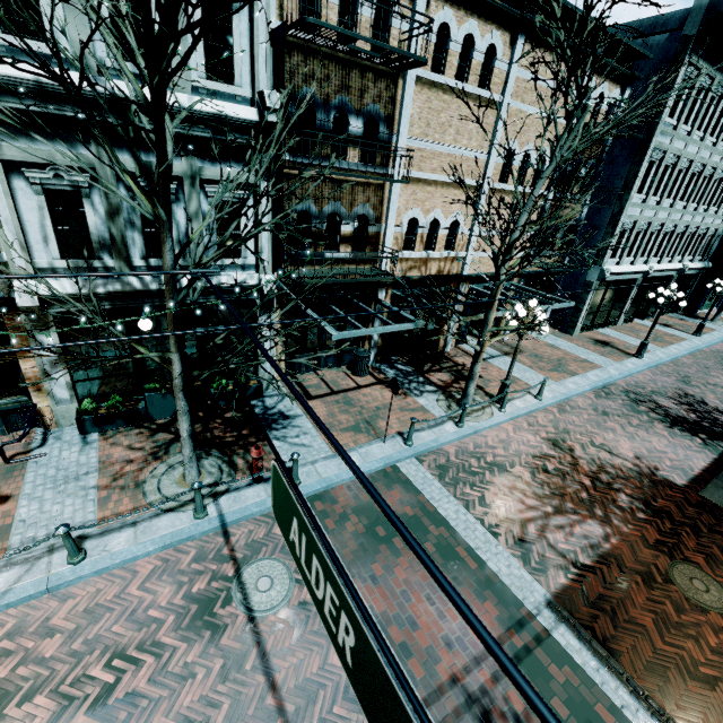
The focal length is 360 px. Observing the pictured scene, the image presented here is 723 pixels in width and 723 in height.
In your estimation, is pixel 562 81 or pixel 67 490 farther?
pixel 562 81

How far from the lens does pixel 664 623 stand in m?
6.52

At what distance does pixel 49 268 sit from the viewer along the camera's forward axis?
7746mm

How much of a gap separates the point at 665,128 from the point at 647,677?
20050 millimetres

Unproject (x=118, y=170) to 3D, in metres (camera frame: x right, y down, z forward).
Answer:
(-3.70, -2.91, 5.49)

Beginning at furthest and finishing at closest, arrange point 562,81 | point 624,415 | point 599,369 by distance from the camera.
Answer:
point 599,369
point 624,415
point 562,81

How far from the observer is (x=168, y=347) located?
9.73 metres

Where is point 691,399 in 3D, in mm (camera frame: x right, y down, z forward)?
(13418, 1537, 14680)

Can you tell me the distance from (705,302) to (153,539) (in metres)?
37.8

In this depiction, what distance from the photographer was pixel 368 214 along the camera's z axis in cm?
1123

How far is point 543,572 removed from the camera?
715cm

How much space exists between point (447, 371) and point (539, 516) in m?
6.75

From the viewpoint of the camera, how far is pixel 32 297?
7.40 meters

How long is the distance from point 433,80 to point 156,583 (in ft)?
45.3

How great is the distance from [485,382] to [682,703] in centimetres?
939

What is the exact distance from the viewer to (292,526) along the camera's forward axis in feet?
6.44

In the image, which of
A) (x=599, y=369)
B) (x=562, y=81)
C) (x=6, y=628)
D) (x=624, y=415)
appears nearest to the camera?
(x=6, y=628)

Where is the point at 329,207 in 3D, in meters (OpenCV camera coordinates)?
(-0.93, -4.47, 10.47)

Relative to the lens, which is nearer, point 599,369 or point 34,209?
point 34,209

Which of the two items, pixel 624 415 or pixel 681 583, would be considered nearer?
pixel 681 583

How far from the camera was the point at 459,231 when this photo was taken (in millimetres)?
13477

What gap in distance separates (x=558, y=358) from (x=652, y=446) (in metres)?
5.96

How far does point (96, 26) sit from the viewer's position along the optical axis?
3.12 meters
